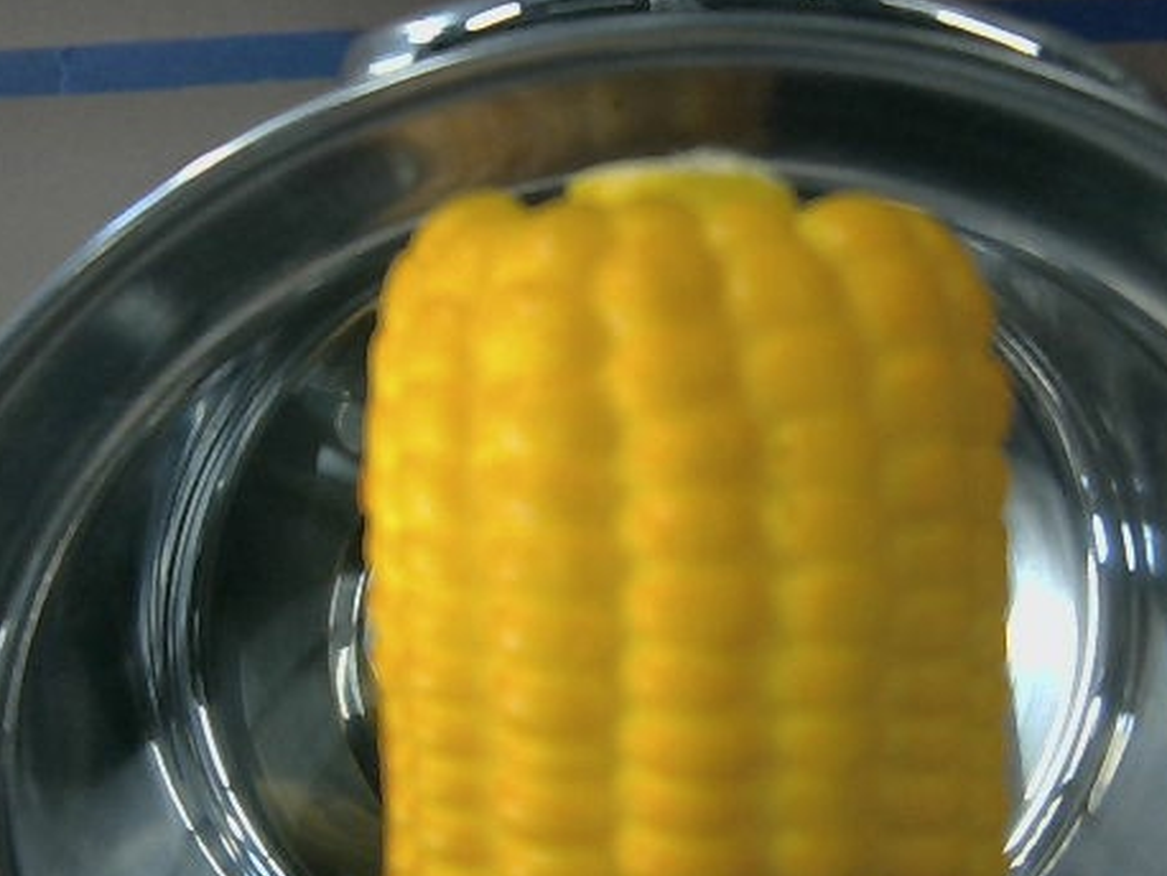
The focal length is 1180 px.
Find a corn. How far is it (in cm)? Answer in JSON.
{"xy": [686, 480], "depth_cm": 8.4}
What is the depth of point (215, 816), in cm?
24.5
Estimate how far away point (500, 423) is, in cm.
8.6
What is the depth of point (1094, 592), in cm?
22.9
